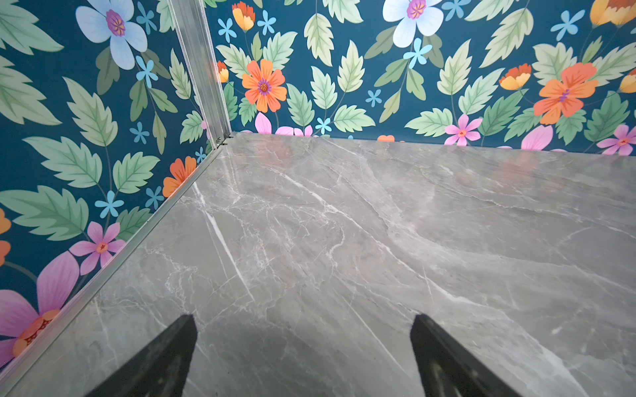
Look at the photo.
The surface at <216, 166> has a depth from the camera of 14.8in.
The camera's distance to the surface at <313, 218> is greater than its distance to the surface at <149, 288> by 2.5in.
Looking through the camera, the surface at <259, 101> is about 17.3in away.
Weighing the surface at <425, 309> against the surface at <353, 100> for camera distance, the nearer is the surface at <425, 309>.
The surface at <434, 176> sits 13.1in from the camera.
